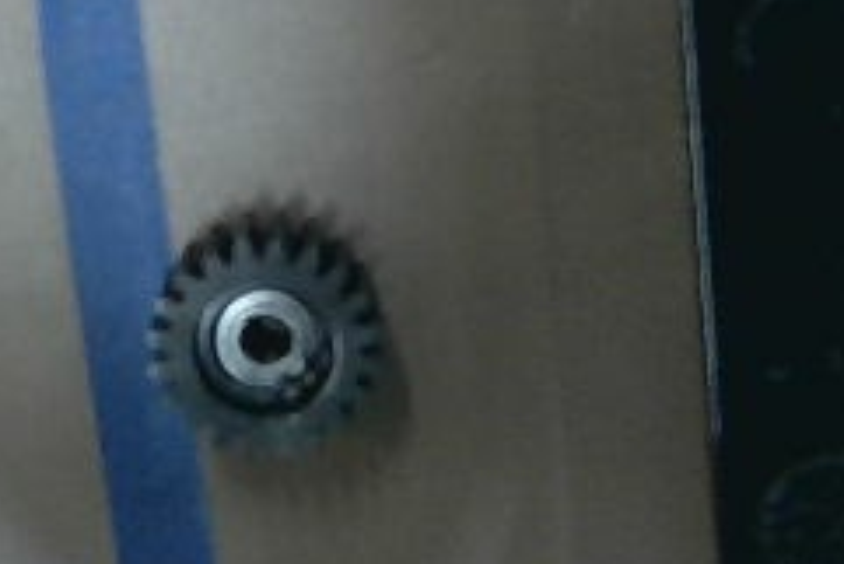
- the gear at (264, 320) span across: 0.02 m
